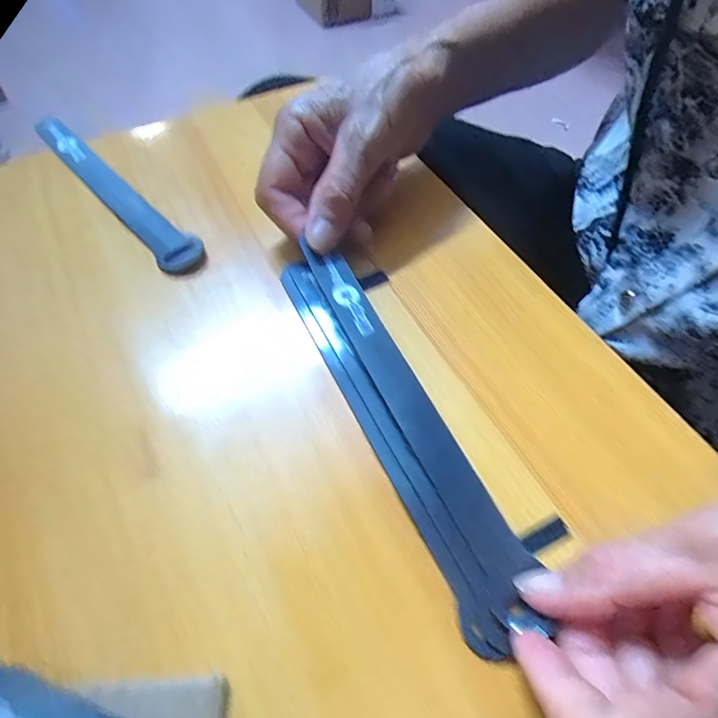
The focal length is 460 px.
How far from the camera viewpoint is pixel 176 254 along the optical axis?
0.836ft

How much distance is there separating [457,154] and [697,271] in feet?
0.718

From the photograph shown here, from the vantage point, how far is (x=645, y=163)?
0.241 m

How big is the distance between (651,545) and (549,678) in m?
0.048

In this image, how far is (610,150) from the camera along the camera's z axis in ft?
1.037

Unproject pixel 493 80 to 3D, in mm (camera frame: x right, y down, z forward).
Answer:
(86, -178, 294)

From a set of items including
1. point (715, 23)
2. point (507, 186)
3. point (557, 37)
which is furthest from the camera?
point (507, 186)

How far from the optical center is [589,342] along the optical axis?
22.9cm

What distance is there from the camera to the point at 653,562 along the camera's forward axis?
134 millimetres

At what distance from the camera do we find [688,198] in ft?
0.758

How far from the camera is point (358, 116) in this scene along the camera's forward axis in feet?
0.751

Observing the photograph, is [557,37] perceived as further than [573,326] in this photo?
Yes

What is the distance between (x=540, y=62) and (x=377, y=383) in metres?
0.261

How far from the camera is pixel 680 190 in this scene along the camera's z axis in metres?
0.233

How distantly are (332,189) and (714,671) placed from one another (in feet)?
0.716

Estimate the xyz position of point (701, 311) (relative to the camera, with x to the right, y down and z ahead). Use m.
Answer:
(0.167, -0.023, 0.223)

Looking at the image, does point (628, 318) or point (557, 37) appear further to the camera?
point (557, 37)

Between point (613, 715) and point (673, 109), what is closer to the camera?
point (613, 715)

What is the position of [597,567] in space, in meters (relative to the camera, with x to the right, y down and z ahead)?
(0.075, 0.066, 0.144)

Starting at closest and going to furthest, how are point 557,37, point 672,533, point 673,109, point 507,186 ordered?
point 672,533, point 673,109, point 557,37, point 507,186

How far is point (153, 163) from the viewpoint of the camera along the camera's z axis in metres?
0.403

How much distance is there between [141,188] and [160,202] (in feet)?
0.093
